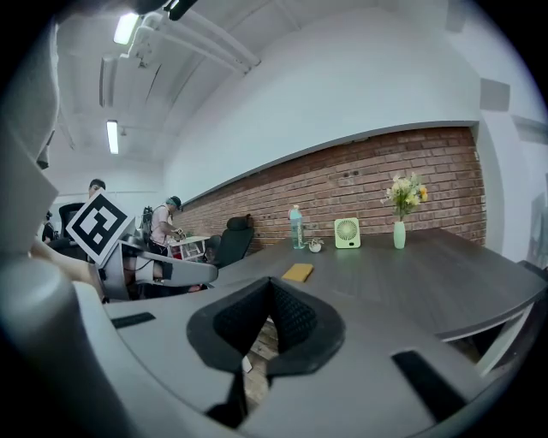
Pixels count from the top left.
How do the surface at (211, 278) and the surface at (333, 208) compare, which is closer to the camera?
the surface at (211, 278)
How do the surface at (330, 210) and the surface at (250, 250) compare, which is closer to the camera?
the surface at (330, 210)
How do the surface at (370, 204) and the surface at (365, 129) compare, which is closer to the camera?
the surface at (365, 129)
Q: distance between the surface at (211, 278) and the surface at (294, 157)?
41.3 in
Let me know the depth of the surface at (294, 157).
39.4 in
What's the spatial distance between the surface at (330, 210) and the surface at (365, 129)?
24.2 in
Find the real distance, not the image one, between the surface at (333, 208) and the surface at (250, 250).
39.6 in
